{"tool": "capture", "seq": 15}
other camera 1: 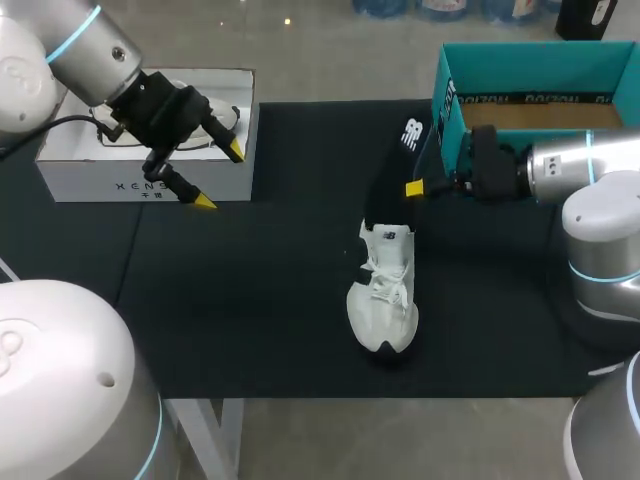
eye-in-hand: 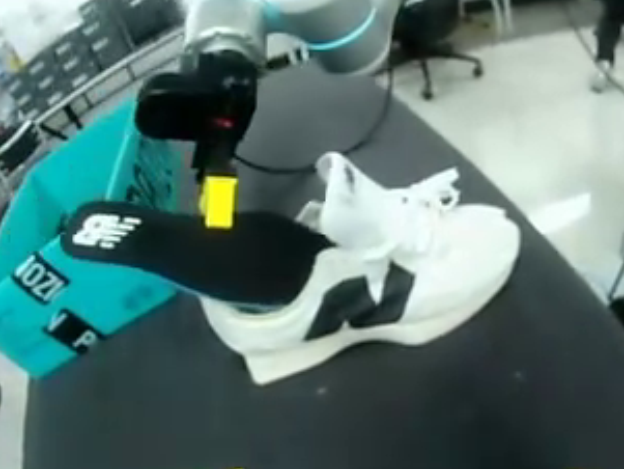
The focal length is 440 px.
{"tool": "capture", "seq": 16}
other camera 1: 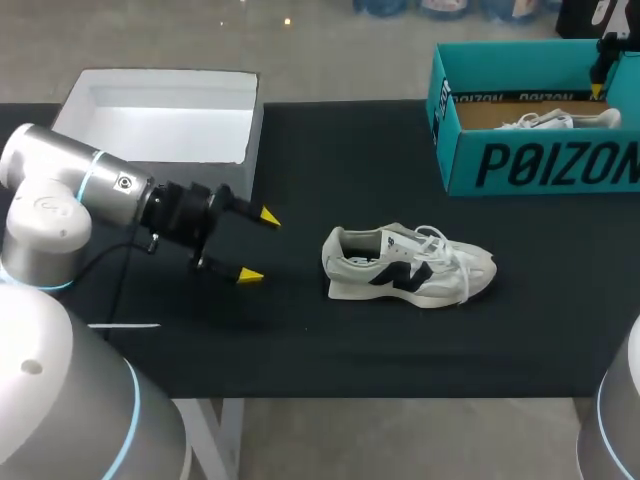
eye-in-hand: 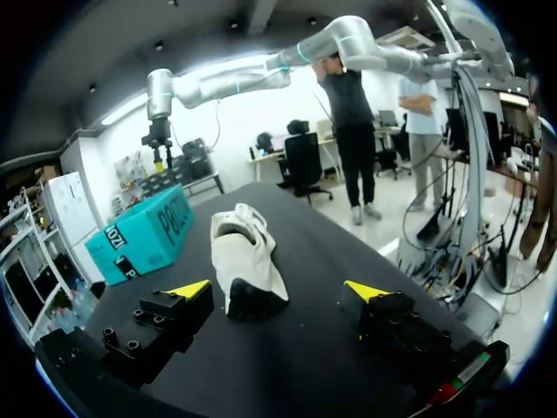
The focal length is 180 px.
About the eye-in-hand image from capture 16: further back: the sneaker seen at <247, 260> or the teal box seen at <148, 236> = the teal box
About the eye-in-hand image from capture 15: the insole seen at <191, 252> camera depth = 34.5 centimeters
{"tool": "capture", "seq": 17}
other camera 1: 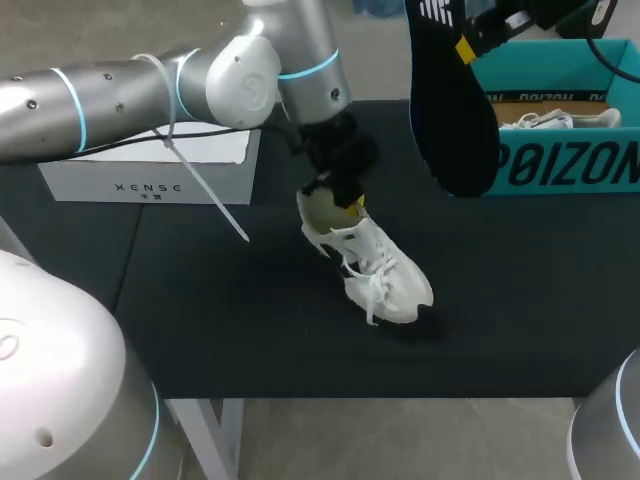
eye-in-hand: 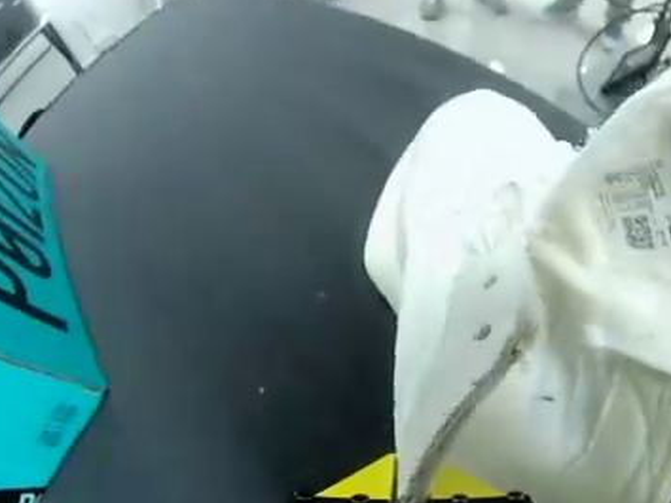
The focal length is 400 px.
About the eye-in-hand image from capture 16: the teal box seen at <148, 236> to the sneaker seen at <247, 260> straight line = 33.6 centimeters
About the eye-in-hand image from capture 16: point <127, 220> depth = 34.1 centimeters
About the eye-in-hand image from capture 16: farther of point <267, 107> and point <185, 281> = point <267, 107>
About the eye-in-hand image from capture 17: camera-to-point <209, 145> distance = 34.6 centimeters
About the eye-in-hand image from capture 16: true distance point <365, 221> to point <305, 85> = 283.4 centimeters
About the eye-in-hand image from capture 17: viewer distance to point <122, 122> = 42.4 centimeters
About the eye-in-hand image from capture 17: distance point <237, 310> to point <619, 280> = 22.0 centimeters
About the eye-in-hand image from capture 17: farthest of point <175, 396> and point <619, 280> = point <175, 396>
